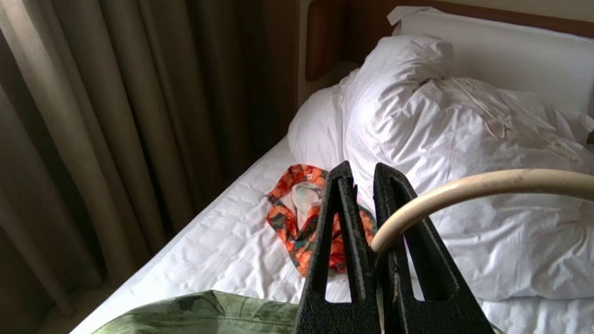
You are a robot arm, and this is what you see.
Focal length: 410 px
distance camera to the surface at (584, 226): 0.94 m.
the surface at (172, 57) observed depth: 1.81 m.
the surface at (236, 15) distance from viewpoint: 2.03 m.
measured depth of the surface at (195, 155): 2.00 m.
